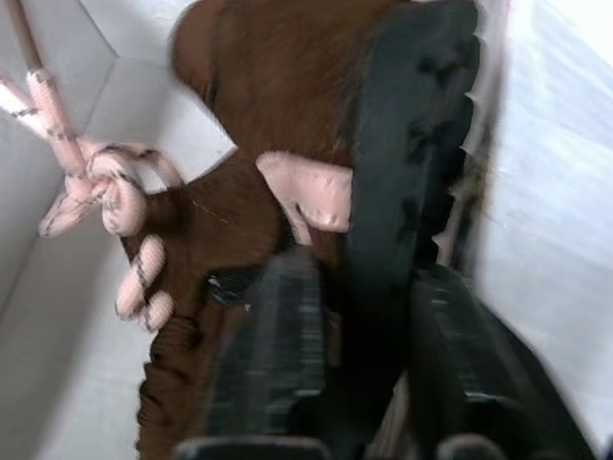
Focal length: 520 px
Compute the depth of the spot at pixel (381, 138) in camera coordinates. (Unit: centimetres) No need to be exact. The depth is 8 centimetres.
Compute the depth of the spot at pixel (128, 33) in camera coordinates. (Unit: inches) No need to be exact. Around 10 inches.
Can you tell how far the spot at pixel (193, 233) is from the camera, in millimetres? 131 millimetres from the camera.
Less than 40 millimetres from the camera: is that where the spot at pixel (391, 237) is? No
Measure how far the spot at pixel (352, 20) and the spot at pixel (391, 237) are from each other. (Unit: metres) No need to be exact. Best guess: 0.04 metres.
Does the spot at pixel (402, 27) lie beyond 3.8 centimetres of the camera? Yes
